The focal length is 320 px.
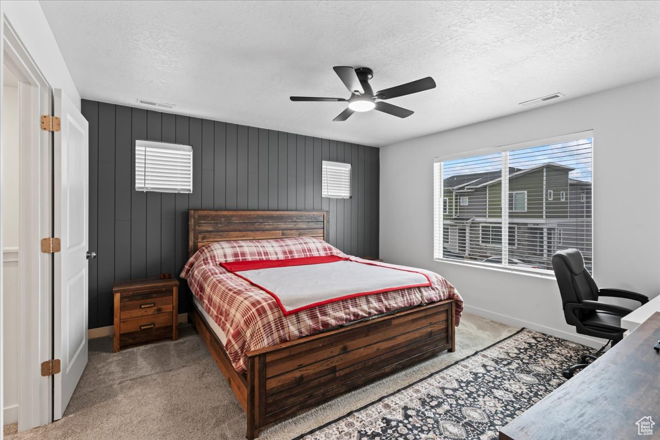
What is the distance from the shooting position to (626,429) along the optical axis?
810mm

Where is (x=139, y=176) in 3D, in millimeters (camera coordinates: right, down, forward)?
(-2144, -492, 3605)

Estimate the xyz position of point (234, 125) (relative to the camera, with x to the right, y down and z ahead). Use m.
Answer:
(-1.25, -1.24, 4.21)

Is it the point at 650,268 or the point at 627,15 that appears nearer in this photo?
the point at 627,15

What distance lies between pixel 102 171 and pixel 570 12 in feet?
13.7

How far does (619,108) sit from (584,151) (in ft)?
1.49

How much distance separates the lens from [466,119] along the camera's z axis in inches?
156

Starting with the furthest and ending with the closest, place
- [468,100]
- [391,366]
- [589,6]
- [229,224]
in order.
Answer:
[229,224] → [468,100] → [391,366] → [589,6]

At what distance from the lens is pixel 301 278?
2.87 meters

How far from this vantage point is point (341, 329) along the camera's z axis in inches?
89.6

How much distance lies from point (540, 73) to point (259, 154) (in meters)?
3.25

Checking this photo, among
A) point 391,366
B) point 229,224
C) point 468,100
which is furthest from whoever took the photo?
point 229,224

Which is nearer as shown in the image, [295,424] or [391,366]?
[295,424]

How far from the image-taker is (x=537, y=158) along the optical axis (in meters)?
3.61

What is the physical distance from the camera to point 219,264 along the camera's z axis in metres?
3.45

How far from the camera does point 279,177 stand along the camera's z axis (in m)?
4.56

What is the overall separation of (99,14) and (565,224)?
4325 mm

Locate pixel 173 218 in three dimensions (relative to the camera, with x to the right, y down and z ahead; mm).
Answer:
(-1857, -16, 3805)

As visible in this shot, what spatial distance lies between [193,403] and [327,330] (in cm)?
107

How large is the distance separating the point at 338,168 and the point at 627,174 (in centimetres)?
345

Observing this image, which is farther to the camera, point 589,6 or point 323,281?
point 323,281

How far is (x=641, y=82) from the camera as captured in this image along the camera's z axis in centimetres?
281

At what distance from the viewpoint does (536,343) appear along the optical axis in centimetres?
323
